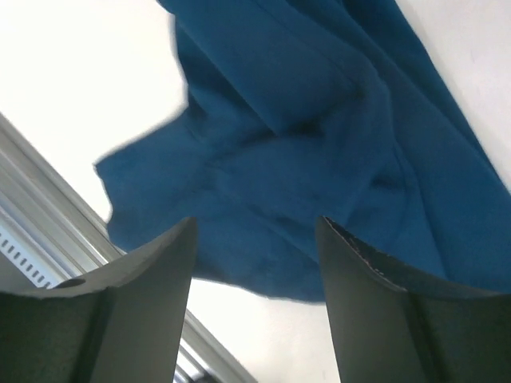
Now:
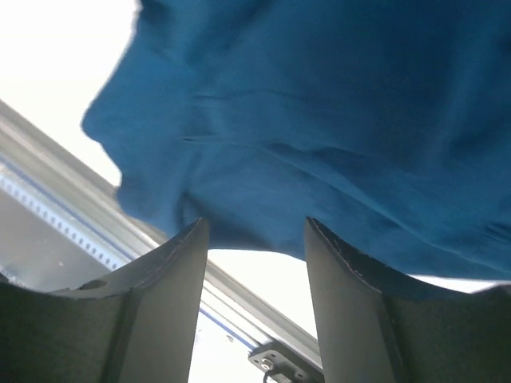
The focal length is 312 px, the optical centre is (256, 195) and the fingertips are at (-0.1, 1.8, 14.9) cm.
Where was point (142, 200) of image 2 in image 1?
[130, 233]
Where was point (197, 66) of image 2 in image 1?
[218, 149]
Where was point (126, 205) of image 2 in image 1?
[115, 235]
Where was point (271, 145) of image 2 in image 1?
[251, 206]
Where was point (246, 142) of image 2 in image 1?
[235, 200]
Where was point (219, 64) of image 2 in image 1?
[234, 151]
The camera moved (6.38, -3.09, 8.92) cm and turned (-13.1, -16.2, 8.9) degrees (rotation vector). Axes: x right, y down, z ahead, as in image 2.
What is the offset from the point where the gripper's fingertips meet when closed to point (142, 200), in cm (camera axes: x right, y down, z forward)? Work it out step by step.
Same point in image 1: (130, 233)
Lens distortion: small
Without the rotation = (130, 233) rotated by (13.1, 16.2, -8.9) degrees = (226, 172)
Shift in x = 226 - 142 = 84 px
Pixels from centre = 226 - 256 = -30 px
Depth = (focal length × move right - pixels from centre × move ahead) / shift = (312 × 6.38 - (-30) × 8.92) / 84 = (1990.56 - (-267.6)) / 84 = 2258.16 / 84 = 26.9 cm
Right of the camera = (x - centre x) × depth / focal length = (142 - 256) × 26.9 / 312 = -9.8 cm
Down from the camera = (y - centre y) × depth / focal length = (200 - 195) × 26.9 / 312 = 0.4 cm
From the fingertips = (right, down, depth) - fingertips = (-9.8, 0.4, 26.9) - (-0.1, 1.8, 14.9) = (-9.7, -1.4, 12.0) cm
Would closing now pinch that exact spot? no
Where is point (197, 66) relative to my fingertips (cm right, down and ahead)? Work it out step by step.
Same point in image 1: (218, 149)
Lens distortion: small
Without the rotation = (218, 149) rotated by (13.1, 16.2, -8.9) degrees = (294, 72)
Shift in x = 294 - 197 = 97 px
Pixels from centre = 294 - 256 = 38 px
Depth = (focal length × move right - pixels from centre × move ahead) / shift = (312 × 6.38 - 38 × 8.92) / 97 = (1990.56 - 338.96) / 97 = 1651.6 / 97 = 17.0 cm
Right of the camera = (x - centre x) × depth / focal length = (197 - 256) × 17.0 / 312 = -3.2 cm
Down from the camera = (y - centre y) × depth / focal length = (66 - 195) × 17.0 / 312 = -7.0 cm
From the fingertips = (right, down, depth) - fingertips = (-3.2, -7.0, 17.0) - (-0.1, 1.8, 14.9) = (-3.1, -8.8, 2.1) cm
Would closing now pinch that exact spot? no
